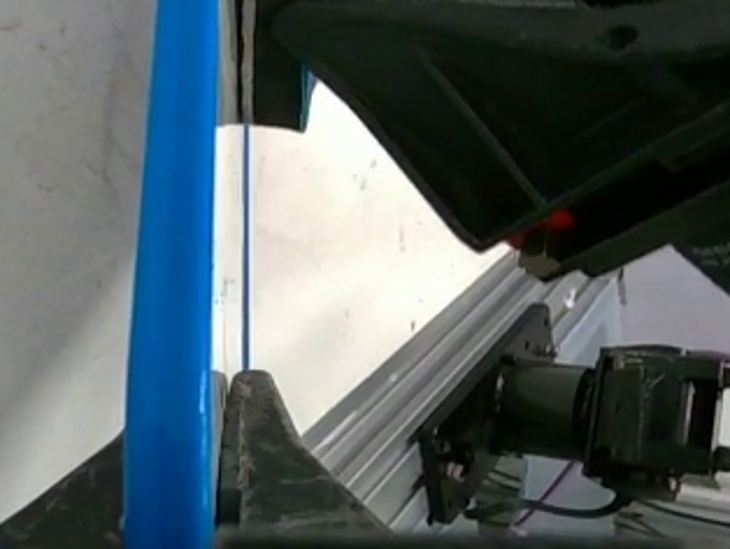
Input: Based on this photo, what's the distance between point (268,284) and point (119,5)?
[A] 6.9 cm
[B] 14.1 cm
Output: B
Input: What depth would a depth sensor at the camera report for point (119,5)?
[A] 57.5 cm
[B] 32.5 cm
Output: B
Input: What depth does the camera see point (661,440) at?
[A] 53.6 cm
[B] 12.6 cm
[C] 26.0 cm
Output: A
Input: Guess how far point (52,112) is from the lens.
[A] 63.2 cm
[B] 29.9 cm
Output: B
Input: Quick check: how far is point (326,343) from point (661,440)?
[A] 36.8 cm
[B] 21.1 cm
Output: B
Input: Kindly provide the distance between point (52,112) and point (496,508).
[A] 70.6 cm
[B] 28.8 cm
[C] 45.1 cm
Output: C
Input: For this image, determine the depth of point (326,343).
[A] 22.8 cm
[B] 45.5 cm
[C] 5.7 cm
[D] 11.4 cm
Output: B
